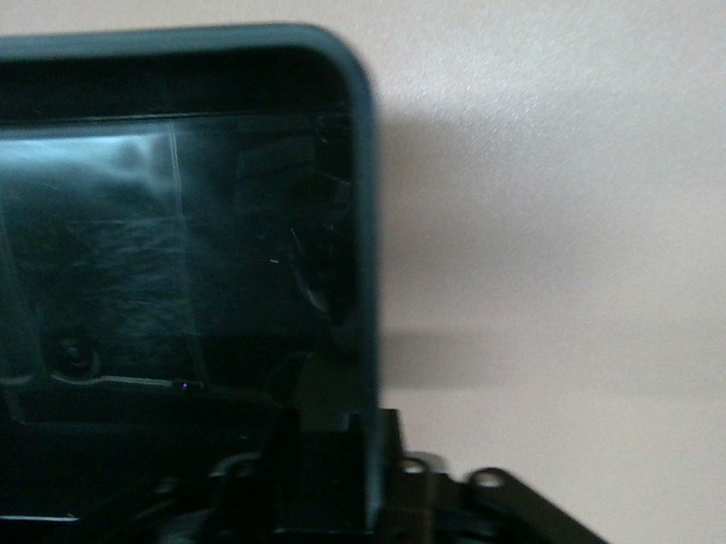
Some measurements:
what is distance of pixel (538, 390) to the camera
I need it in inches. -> About 8.3in.
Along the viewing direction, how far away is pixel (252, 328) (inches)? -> About 7.9in.
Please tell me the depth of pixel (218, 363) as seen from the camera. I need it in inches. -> About 8.1in.
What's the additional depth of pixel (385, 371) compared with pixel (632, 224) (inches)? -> About 1.2in.
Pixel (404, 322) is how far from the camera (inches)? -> About 8.1in.
